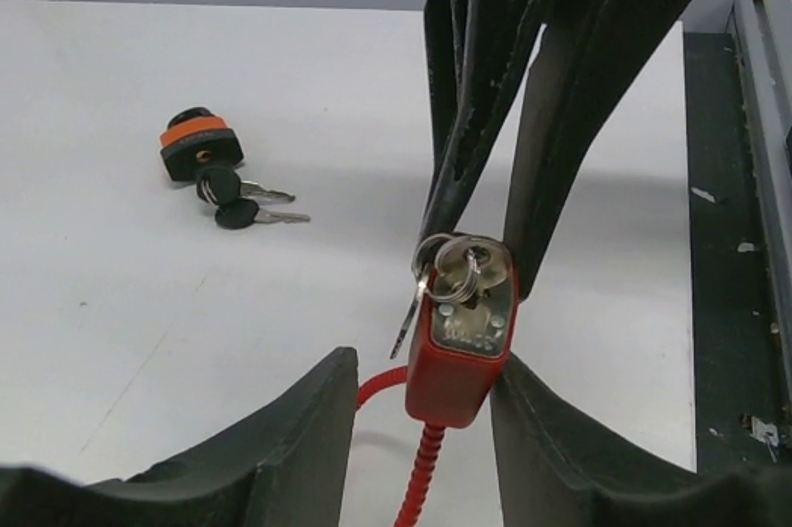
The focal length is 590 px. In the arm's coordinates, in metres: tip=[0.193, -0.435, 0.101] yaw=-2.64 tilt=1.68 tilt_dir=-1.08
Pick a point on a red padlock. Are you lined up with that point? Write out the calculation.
Red padlock: at (464, 339)
Going straight down, the gripper lands at: (438, 514)
Offset right in the image ≈ 0.011 m
Offset up in the image ≈ -0.020 m (measured in the arm's xy plane; from this camera angle, the point appears above the landing spot)
Image right, in the arm's axes = (cos(yaw), sin(yaw)) = (cos(-2.64), sin(-2.64)) = (-0.877, -0.481)
Image up, in the arm's axes = (-sin(yaw), cos(yaw)) = (0.481, -0.877)
Move = offset right × image right + offset up × image up = 0.011 × (-0.877, -0.481) + (-0.020) × (0.481, -0.877) = (-0.019, 0.012) m
New position = tip + move = (0.193, -0.435) + (-0.019, 0.012) = (0.174, -0.423) m
Length of the move = √((-0.019)² + 0.012²) = 0.022 m
Lined up (within 0.02 m)? 0.022 ≥ 0.02, so no
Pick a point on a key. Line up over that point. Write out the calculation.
Key: at (242, 212)
Going straight down, the gripper lands at: (438, 514)
Offset right in the image ≈ -0.107 m
Offset up in the image ≈ 0.173 m
Image right, in the arm's axes = (cos(yaw), sin(yaw)) = (cos(-2.64), sin(-2.64)) = (-0.877, -0.481)
Image up, in the arm's axes = (-sin(yaw), cos(yaw)) = (0.481, -0.877)
Move = offset right × image right + offset up × image up = -0.107 × (-0.877, -0.481) + 0.173 × (0.481, -0.877) = (0.177, -0.100) m
New position = tip + move = (0.193, -0.435) + (0.177, -0.100) = (0.370, -0.535) m
Length of the move = √(0.177² + (-0.100)²) = 0.203 m
Lined up already (within 0.02 m)? 0.203 ≥ 0.02, so no
